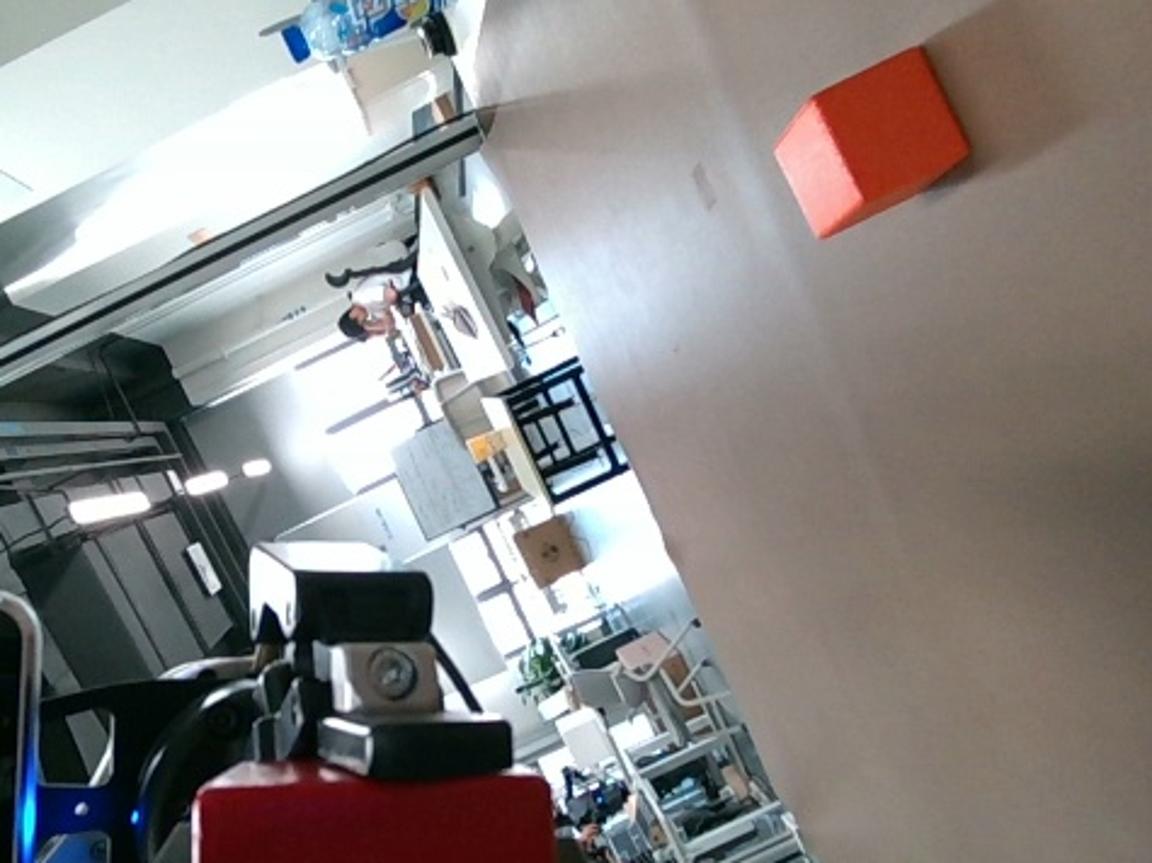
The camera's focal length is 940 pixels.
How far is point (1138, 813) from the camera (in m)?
0.473
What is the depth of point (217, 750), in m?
0.234
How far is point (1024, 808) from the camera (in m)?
0.600
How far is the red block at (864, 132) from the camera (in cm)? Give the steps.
Actual size: about 5.3 cm
Edge pixels: (839, 82), (899, 202)
Size in the image = sqrt((899 - 839)^2 + (202 - 82)^2) = 134 px
Distance from the camera = focal length * actual size / size in the image = 940 * 5.3 / 134 = 37.2 cm
